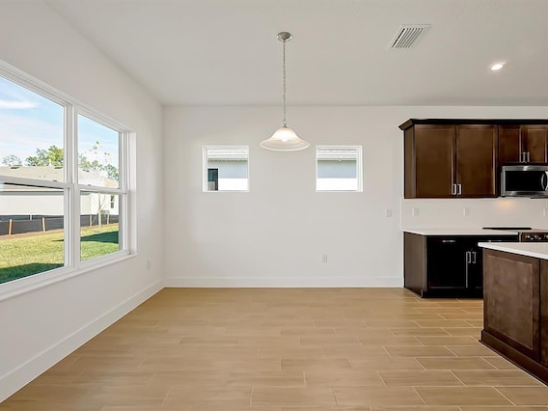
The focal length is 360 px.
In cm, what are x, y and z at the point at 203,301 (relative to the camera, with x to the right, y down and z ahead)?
(-93, 126, 471)

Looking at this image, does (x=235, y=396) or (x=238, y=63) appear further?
(x=238, y=63)

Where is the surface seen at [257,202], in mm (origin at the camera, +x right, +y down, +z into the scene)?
(-266, -52, 5613)

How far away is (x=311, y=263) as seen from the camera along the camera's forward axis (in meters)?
5.61

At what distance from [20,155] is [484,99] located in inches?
224

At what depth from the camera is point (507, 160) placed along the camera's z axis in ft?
17.0

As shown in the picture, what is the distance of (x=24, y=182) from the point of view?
8.59 ft

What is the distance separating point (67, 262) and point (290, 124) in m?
3.65

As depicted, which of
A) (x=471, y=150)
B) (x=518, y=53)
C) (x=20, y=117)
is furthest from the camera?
(x=471, y=150)

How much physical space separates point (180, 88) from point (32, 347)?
3.40 m

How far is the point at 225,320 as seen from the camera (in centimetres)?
390

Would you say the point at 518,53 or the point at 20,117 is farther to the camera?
the point at 518,53

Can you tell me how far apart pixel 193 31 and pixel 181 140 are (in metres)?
2.62

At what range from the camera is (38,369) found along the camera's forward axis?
8.47 ft

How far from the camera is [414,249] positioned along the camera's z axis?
5.17m

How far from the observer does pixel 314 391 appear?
2.41 meters

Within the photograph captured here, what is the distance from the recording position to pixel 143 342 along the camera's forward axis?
3274 millimetres

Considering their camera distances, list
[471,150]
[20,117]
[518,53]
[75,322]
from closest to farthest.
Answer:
[20,117] → [75,322] → [518,53] → [471,150]

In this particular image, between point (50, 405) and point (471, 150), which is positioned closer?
point (50, 405)

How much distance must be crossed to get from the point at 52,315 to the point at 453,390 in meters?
2.98

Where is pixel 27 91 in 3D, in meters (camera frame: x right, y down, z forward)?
(-1.88, -0.87, 2.71)

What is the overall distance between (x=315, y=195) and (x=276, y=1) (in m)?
3.28

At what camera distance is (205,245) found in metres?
5.60
